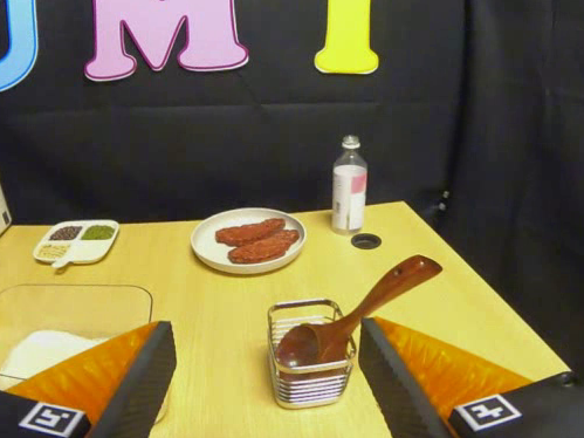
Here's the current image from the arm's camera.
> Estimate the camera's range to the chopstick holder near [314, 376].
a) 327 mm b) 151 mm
a
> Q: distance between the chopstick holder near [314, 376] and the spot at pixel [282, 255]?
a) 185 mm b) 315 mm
b
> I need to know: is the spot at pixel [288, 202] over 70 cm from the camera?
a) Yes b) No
a
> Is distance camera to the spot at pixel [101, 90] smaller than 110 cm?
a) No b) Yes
b
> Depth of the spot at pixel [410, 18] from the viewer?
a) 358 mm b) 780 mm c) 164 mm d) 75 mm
b
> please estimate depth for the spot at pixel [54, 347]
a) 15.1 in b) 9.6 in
a
